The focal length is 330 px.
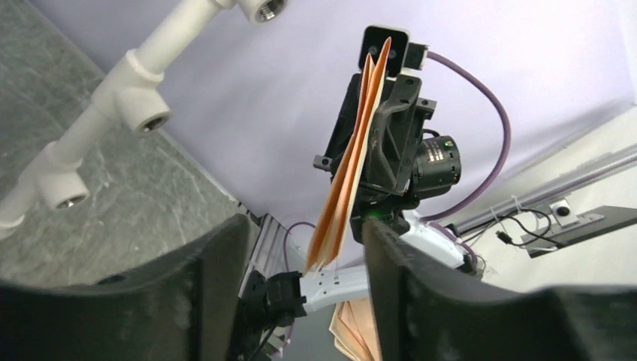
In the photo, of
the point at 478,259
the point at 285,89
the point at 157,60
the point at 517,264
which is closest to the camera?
the point at 157,60

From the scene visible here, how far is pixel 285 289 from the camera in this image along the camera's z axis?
0.59 meters

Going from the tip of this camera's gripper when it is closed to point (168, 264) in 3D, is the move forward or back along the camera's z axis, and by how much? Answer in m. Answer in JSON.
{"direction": "back", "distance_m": 0.063}

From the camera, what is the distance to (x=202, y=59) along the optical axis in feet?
2.23

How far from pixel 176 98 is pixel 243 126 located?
0.16 metres

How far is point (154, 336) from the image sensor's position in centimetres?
6.4

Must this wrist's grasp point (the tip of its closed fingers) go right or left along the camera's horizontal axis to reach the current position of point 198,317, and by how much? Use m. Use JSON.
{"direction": "left", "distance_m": 0.026}

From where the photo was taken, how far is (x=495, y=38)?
63.7cm

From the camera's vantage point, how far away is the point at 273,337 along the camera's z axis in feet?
2.21

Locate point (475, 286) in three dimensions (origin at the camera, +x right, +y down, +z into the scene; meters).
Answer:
(0.035, 0.023, 0.071)

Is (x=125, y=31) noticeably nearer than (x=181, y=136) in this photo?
Yes

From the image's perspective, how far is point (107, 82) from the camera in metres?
0.28

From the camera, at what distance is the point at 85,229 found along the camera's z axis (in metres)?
0.49

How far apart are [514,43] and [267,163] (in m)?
0.59

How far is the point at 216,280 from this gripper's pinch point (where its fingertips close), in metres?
0.06

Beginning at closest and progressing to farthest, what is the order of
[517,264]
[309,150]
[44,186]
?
[44,186] → [309,150] → [517,264]

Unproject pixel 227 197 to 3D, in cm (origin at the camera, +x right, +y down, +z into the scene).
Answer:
(-22.0, 3.6, 79.7)

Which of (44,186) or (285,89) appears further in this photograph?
(285,89)

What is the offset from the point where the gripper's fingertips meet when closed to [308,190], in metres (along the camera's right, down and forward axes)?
(-0.018, 0.003, 0.687)

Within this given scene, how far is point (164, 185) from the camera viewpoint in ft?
2.15

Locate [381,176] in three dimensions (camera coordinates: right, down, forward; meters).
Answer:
(0.047, -0.005, 0.238)

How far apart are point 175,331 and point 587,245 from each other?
136.5 centimetres

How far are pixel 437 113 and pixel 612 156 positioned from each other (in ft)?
1.22

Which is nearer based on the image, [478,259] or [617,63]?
[617,63]

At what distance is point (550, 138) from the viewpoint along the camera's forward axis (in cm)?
76.4

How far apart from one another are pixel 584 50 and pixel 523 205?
0.34 m

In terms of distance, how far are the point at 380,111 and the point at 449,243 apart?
0.36 metres
